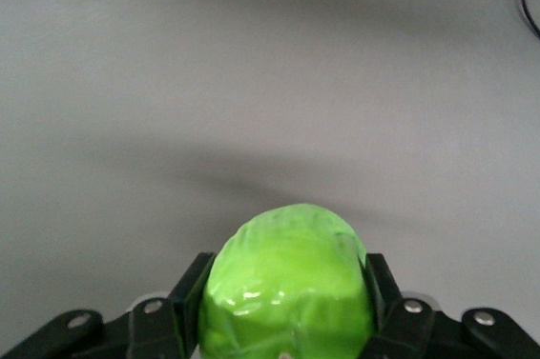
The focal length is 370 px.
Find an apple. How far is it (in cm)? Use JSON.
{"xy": [285, 281], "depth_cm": 11.2}
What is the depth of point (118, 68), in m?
0.357
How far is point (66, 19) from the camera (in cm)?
35.3
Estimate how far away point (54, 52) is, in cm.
35.8
